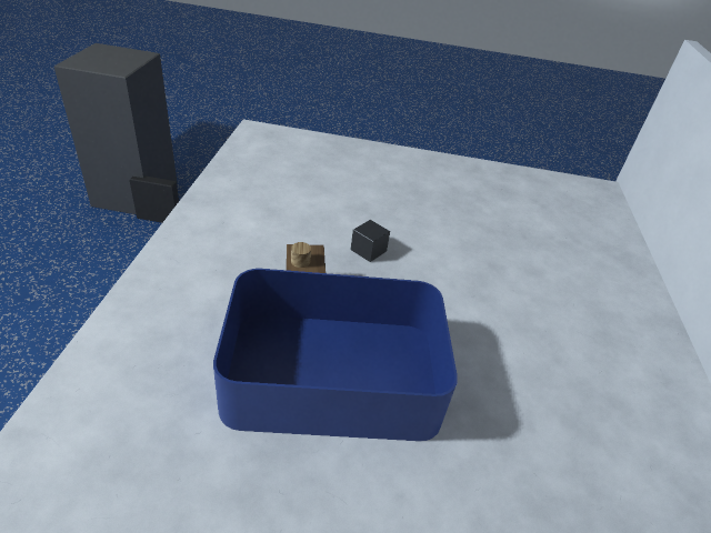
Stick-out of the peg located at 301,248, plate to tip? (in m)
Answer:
Roughly 0.022 meters.
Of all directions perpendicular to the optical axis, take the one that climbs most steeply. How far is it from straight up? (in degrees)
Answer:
Roughly 40 degrees.
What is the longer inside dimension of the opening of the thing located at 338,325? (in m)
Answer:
Roughly 0.235 meters.
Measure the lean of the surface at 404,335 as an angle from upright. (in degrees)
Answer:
Roughly 90 degrees.
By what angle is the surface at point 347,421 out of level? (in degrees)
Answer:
Roughly 90 degrees.
